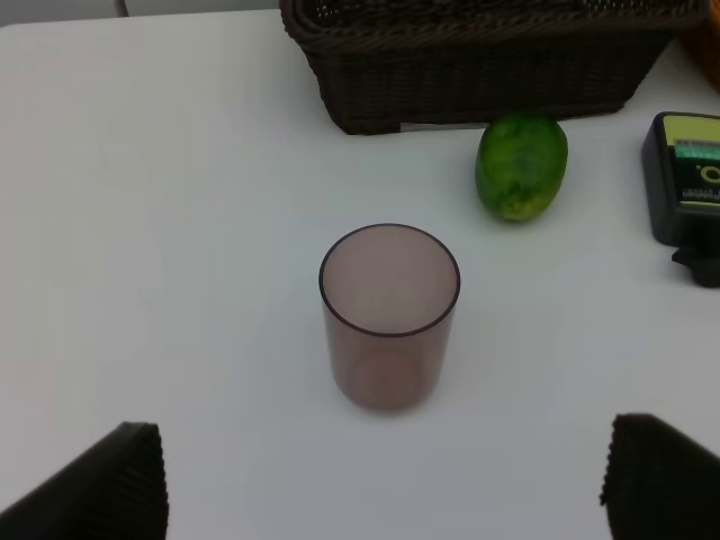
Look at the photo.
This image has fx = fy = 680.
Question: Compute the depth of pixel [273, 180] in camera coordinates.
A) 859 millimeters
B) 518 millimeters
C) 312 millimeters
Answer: B

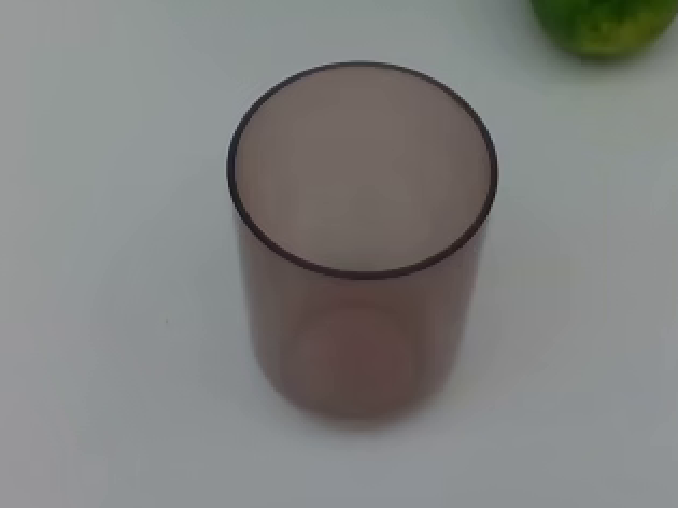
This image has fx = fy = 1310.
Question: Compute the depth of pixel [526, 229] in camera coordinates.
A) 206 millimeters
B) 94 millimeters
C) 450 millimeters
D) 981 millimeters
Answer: C

